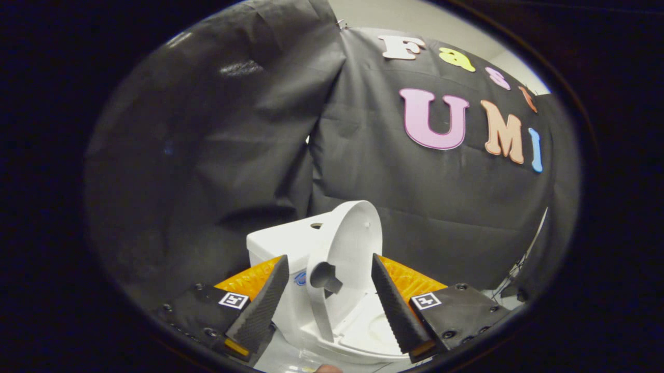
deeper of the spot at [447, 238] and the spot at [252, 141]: The spot at [447, 238]
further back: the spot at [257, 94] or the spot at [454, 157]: The spot at [454, 157]
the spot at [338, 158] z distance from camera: 680 millimeters
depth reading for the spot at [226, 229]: 342 millimeters
